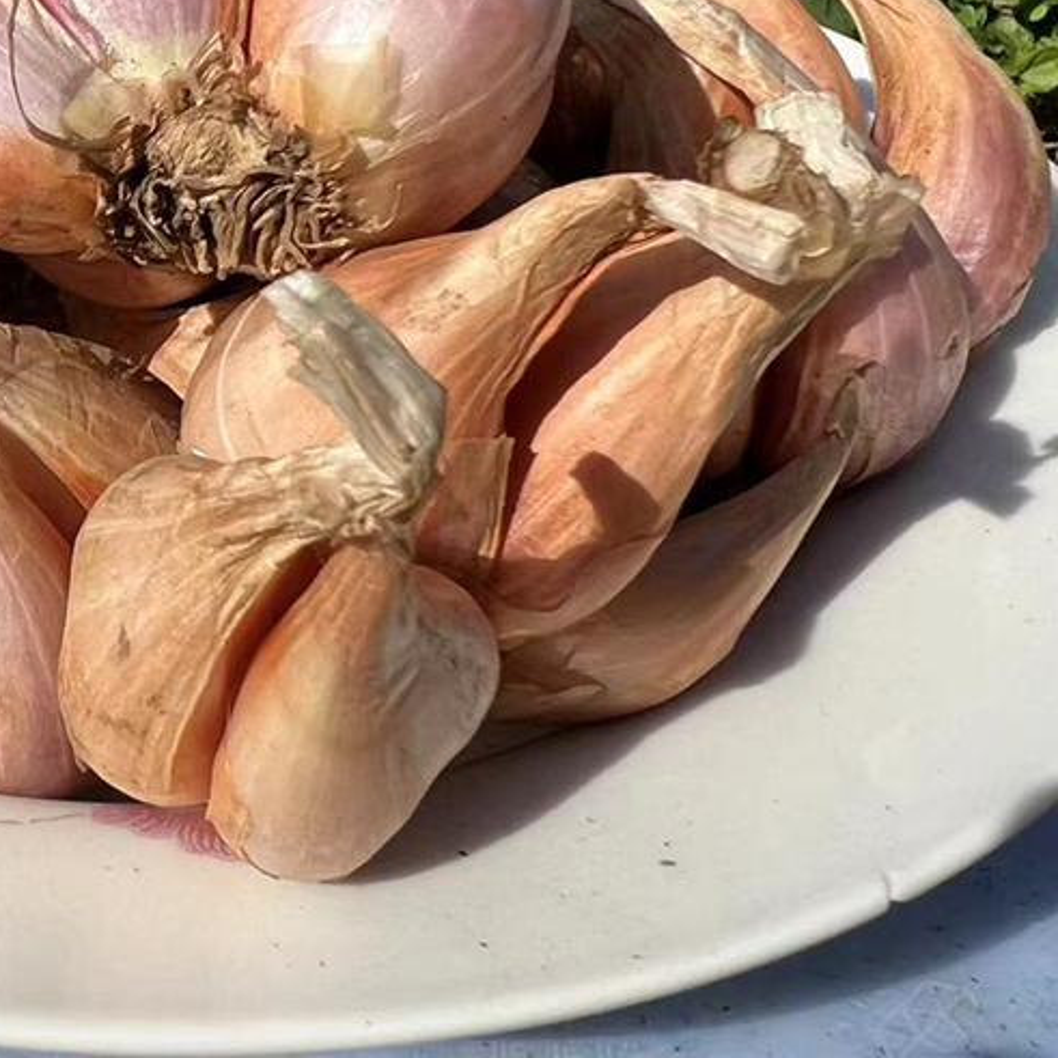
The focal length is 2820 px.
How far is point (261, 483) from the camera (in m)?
0.33
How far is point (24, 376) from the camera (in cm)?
37.6
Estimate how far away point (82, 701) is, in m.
0.35
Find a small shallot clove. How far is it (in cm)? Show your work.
Location: (285, 619)
Endpoints: (238, 847), (350, 304)
Span in the image = √((350 − 238)² + (847 − 304)²) = 554 px
True span ≈ 6.7 cm
Distance = focal length × true span / span in the image = 2820 × 6.7 / 554 = 34.1 cm
